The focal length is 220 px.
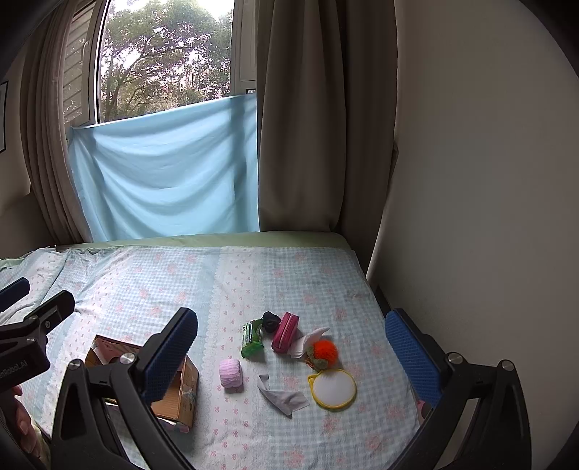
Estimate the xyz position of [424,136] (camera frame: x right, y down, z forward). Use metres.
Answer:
(0.452, -0.375, 0.578)

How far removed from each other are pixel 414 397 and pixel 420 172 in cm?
69.7

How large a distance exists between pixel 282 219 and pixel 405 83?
819 mm

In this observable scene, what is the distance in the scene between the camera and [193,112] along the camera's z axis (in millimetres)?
865

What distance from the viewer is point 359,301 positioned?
0.694 meters

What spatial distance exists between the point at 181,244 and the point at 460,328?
1110mm

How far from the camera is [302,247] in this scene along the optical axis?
935 mm

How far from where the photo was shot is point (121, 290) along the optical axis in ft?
2.244

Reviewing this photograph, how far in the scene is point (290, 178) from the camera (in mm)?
891

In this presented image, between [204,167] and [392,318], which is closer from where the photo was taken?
[392,318]

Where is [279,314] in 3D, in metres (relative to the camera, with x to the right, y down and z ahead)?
(-0.031, 0.205, 0.658)

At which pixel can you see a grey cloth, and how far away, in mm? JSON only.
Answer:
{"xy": [284, 395], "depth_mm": 432}

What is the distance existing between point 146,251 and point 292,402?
2.867 ft

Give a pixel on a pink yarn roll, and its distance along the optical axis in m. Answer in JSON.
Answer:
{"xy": [231, 373], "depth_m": 0.457}

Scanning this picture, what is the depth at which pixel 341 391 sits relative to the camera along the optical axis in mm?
439

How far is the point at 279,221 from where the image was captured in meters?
1.035

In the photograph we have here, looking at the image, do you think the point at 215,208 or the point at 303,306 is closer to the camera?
the point at 303,306

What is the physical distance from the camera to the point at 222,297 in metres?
0.705

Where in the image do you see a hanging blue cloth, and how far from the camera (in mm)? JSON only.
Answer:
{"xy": [167, 174], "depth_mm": 1018}

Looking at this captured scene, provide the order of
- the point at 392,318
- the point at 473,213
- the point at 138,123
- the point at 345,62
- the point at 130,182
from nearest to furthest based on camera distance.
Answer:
the point at 392,318, the point at 473,213, the point at 345,62, the point at 138,123, the point at 130,182

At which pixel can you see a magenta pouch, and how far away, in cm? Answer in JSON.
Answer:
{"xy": [285, 332], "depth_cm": 53.5}

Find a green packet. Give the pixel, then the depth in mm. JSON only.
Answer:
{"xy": [252, 339], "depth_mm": 531}

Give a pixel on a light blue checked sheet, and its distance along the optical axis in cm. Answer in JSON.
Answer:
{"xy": [174, 286], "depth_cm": 73.2}
